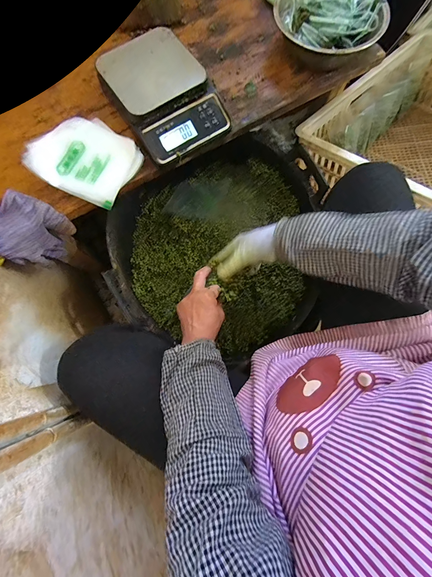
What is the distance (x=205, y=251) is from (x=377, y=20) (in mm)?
501

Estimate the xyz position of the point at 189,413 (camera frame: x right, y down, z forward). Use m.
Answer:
(-0.031, 0.149, 0.315)

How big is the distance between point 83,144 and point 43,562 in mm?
540

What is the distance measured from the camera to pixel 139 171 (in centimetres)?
45.0

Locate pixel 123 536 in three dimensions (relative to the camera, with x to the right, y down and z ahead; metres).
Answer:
(-0.131, 0.351, 0.373)

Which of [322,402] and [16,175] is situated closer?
[322,402]

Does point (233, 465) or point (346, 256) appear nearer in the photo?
point (233, 465)

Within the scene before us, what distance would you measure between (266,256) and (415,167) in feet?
1.786

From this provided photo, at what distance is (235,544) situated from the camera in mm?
210

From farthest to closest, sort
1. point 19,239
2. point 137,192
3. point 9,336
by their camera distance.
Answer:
point 137,192, point 19,239, point 9,336

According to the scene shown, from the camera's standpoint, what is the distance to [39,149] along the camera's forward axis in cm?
41.3

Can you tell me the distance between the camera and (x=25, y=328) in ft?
1.385

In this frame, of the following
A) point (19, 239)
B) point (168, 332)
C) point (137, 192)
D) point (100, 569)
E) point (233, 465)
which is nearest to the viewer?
point (233, 465)

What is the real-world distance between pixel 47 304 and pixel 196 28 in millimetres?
624

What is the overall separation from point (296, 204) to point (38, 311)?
57.4 cm

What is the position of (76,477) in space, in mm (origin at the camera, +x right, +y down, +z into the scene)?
(-186, 253, 353)

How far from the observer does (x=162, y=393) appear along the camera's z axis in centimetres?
35.6

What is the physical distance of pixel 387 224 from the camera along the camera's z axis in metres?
0.315

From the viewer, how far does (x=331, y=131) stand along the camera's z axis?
2.042ft

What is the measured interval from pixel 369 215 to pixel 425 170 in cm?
47.7

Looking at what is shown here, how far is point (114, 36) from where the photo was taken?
52.2cm

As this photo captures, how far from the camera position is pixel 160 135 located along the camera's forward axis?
432 mm

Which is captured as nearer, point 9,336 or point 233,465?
point 233,465
